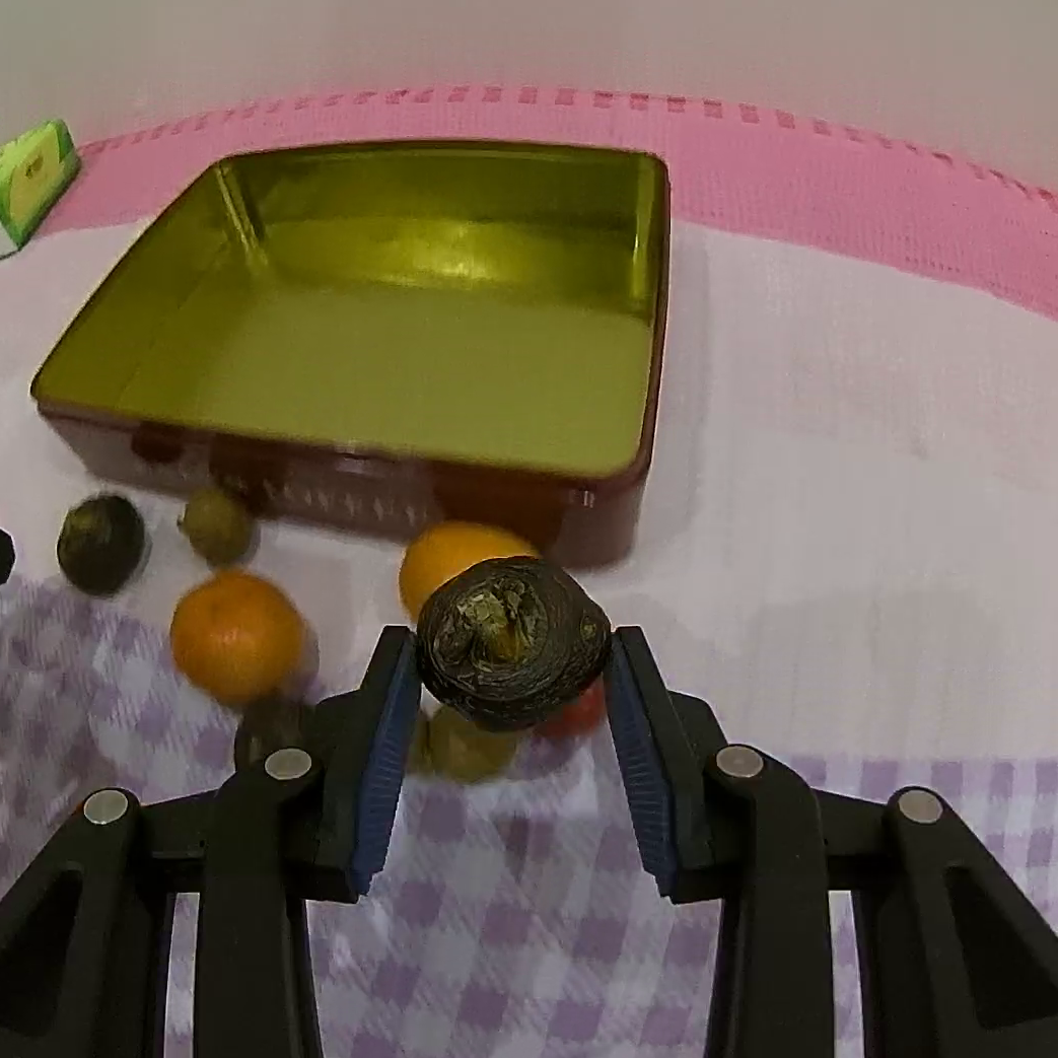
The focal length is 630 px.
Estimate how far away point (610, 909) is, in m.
0.139
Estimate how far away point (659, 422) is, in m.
0.223
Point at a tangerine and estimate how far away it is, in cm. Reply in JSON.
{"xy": [236, 634], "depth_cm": 15.6}
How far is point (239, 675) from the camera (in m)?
0.154
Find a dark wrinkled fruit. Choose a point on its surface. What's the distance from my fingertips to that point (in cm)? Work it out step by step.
Where the fingertips would meet: at (512, 656), depth ≈ 12.9 cm
Dark wrinkled fruit: at (512, 644), depth ≈ 10.7 cm
Ahead = object depth - fingertip depth = 10.7 - 12.9 = -2.2 cm
Right of the fingertips ≈ 0.0 cm
Down from the fingertips ≈ -0.8 cm
Distance = sqrt(ahead^2 + right^2 + down^2) = sqrt((-2.2)^2 + 0.0^2 + (-0.8)^2) = 2.3 cm
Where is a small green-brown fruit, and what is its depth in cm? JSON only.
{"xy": [218, 524], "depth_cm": 19.2}
